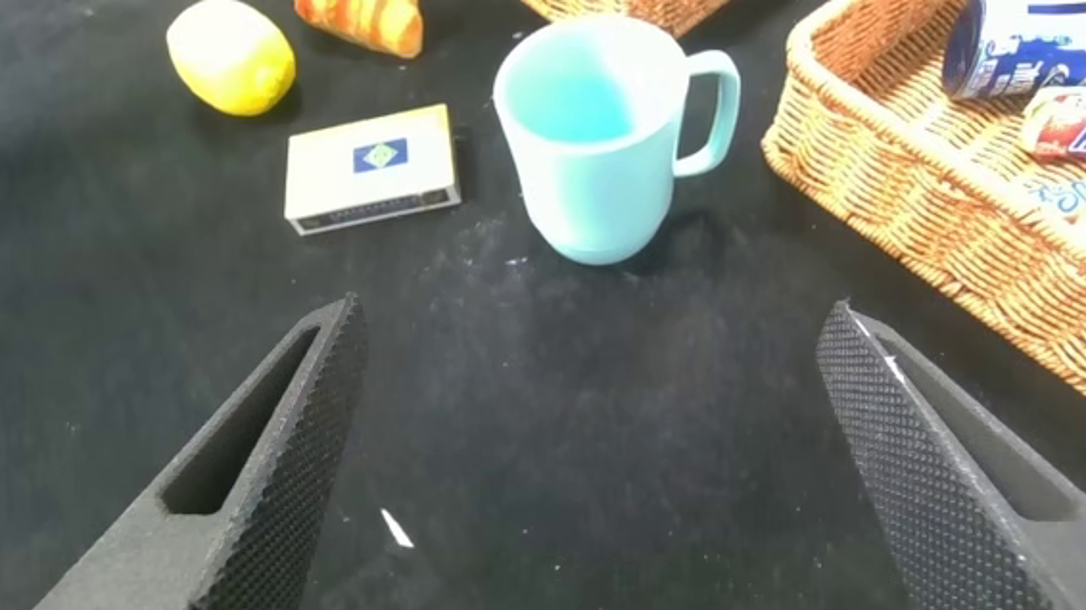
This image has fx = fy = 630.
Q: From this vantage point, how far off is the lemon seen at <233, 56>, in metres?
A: 0.369
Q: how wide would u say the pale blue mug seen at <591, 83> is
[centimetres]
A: 9.0
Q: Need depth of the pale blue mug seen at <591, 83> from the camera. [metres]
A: 0.294
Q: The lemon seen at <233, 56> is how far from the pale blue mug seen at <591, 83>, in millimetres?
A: 228
